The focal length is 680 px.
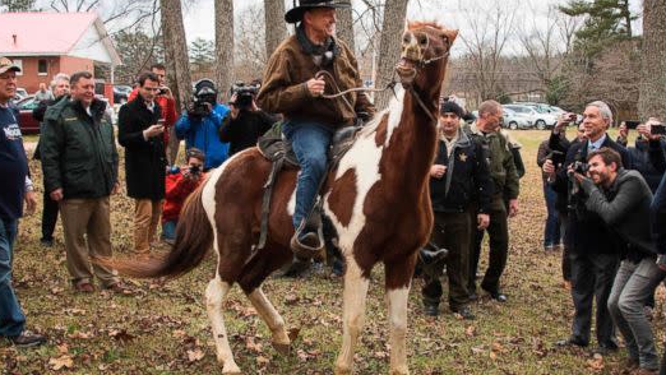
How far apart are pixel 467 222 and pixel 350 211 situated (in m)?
2.85

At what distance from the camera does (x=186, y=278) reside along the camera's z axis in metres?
8.37

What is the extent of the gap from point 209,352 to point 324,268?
3.27 metres

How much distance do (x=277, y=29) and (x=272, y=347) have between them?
8.27 meters

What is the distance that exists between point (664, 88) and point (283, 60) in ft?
20.6

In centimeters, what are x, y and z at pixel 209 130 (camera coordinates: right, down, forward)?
(-172, -79, 944)

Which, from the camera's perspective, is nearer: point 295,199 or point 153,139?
point 295,199

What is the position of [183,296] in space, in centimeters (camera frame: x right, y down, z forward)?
(-168, 122, 757)

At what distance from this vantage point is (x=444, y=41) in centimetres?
459

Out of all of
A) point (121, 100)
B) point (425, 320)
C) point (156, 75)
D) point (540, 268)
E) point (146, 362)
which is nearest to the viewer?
point (146, 362)

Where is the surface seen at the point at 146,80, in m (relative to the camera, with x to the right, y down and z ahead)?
(-2.36, -1.34, 8.49)

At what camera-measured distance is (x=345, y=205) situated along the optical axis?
4966 mm

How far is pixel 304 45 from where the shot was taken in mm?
5376

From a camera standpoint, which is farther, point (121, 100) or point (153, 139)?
point (121, 100)

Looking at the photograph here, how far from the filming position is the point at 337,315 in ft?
23.5

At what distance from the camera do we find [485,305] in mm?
8033

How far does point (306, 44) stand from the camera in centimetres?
537

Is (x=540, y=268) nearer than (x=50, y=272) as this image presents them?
No

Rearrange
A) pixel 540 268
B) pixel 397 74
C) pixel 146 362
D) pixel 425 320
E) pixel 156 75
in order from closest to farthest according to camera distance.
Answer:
pixel 397 74 → pixel 146 362 → pixel 425 320 → pixel 156 75 → pixel 540 268

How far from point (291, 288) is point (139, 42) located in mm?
38081

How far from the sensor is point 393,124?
16.0 feet

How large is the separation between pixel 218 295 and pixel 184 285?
2517 millimetres

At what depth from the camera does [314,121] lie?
213 inches
